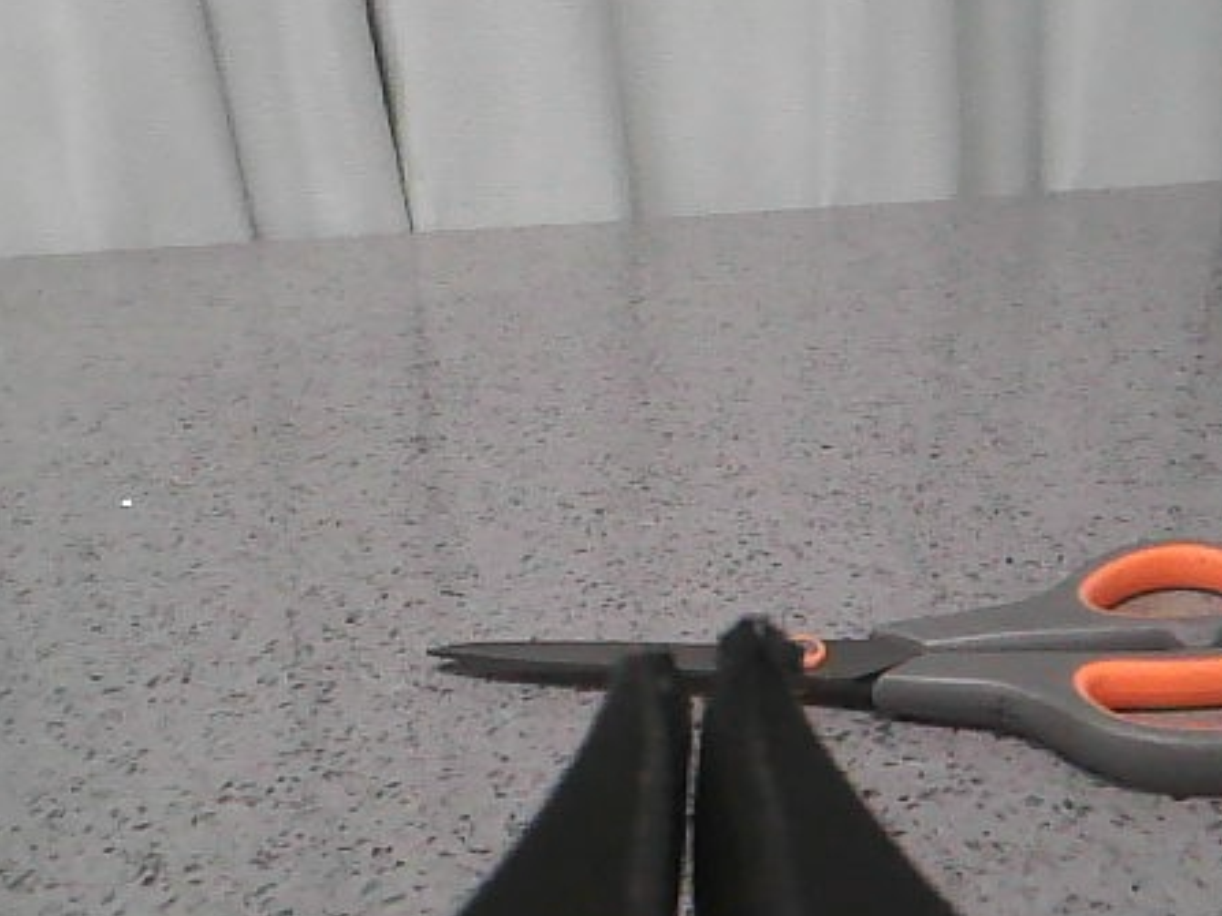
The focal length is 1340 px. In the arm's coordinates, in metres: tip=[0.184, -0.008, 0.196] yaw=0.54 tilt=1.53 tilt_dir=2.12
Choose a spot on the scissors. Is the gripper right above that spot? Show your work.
Scissors: at (1067, 668)
Spot straight below the gripper: below the image
Gap right in the image ≈ 0.072 m
Gap up in the image ≈ 0.130 m
Image right, in the arm's axes = (cos(yaw), sin(yaw)) = (cos(0.54), sin(0.54)) = (0.858, 0.514)
Image up, in the arm's axes = (-sin(yaw), cos(yaw)) = (-0.514, 0.858)
Move = gap right * image right + gap up * image up = 0.072 * (0.858, 0.514) + 0.130 * (-0.514, 0.858) = (-0.005, 0.149) m
Goal = tip + move = (0.184, -0.008) + (-0.005, 0.149) = (0.179, 0.141) m
Length of the move = sqrt((-0.005)^2 + 0.149^2) = 0.149 m
Lined up (within 0.02 m)? 0.149 >= 0.02, so no
